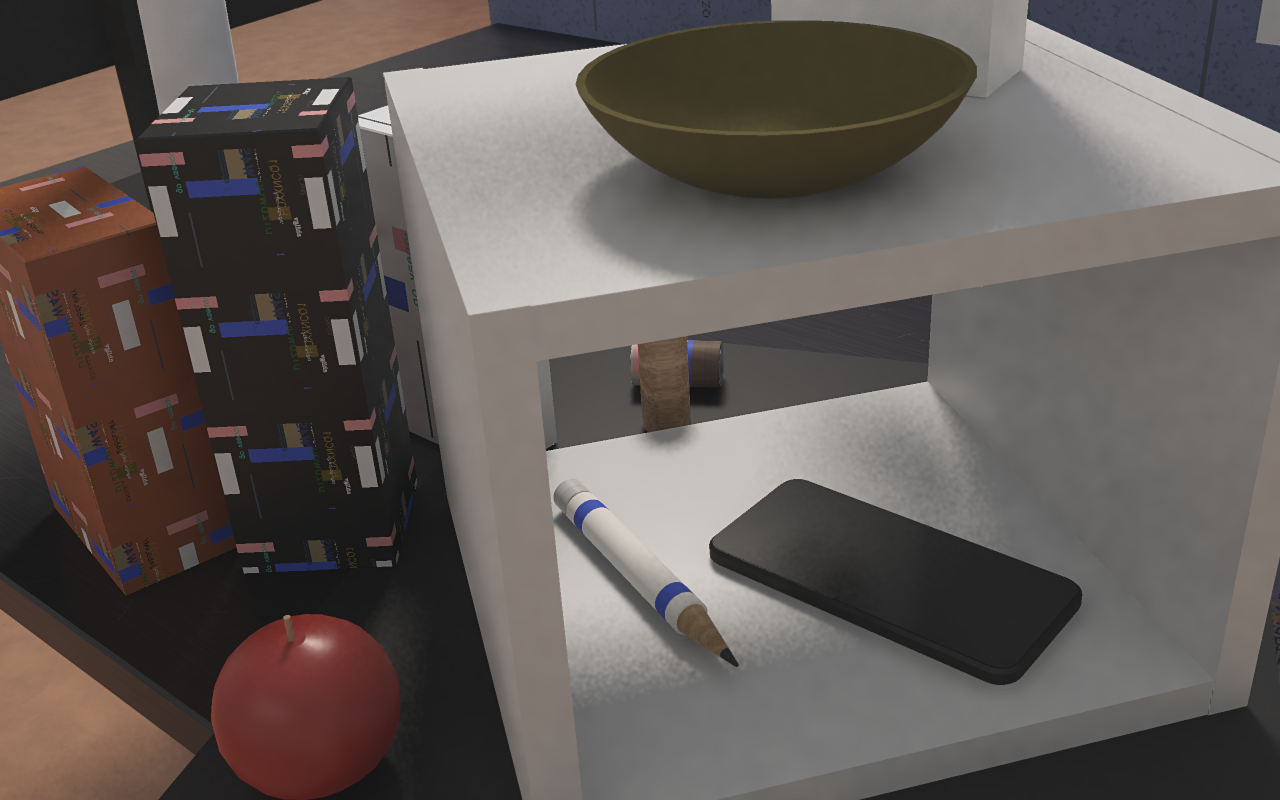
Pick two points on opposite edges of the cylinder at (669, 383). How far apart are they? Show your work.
Physical size ~ 2.5 cm
Endpoints: (640, 385), (688, 382)
Size in pixels = sqrt((688 - 640)**2 + (385 - 382)**2) = 48 px
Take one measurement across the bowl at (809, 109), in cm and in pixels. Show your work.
Physical size ~ 11.0 cm
Endpoints: (588, 109), (957, 109)
Size in pixels = 957 - 588 = 369 px
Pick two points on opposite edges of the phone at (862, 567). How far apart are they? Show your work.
Physical size ~ 14.7 cm
Endpoints: (734, 520), (1053, 639)
Size in pixels = sqrt((1053 - 734)**2 + (639 - 520)**2) = 340 px
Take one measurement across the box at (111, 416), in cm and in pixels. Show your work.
Physical size ~ 19.5 cm
Endpoints: (51, 174), (153, 583)
Size in pixels = sqrt((153 - 51)**2 + (583 - 174)**2) = 422 px
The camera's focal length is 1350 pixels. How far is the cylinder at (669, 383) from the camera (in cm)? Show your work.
Depth = focal length * physical size / size in pixels = 1350 * 2.5 / 48 = 70.3 cm
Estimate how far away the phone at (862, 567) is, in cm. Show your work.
Depth = focal length * physical size / size in pixels = 1350 * 14.7 / 340 = 58.4 cm
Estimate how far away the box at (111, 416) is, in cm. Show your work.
Depth = focal length * physical size / size in pixels = 1350 * 19.5 / 422 = 62.4 cm
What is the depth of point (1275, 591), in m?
1.192
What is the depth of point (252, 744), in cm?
47.1
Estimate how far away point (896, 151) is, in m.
0.398
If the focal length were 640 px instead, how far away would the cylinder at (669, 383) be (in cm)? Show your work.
Depth = focal length * physical size / size in pixels = 640 * 2.5 / 48 = 33.3 cm
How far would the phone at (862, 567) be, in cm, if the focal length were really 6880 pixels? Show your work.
Depth = focal length * physical size / size in pixels = 6880 * 14.7 / 340 = 297.5 cm
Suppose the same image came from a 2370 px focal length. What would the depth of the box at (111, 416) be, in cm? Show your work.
Depth = focal length * physical size / size in pixels = 2370 * 19.5 / 422 = 109.5 cm
